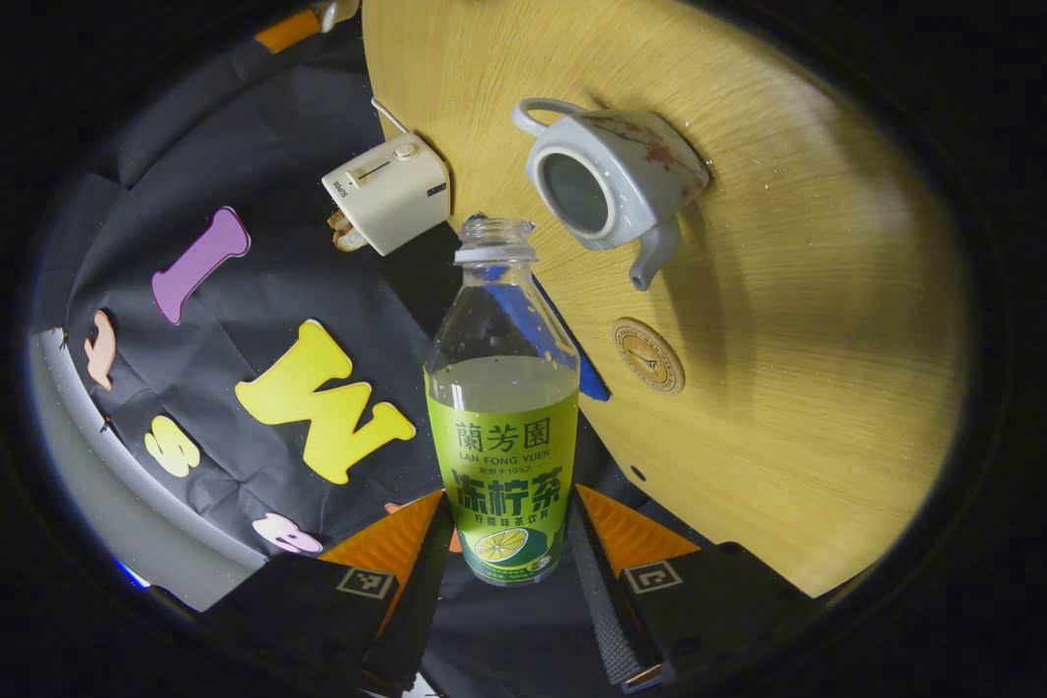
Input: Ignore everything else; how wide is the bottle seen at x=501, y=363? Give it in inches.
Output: Roughly 1.9 inches
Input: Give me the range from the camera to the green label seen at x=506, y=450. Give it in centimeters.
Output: Roughly 9.4 centimeters
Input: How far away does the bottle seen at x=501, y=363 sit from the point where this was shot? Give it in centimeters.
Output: Roughly 9.4 centimeters
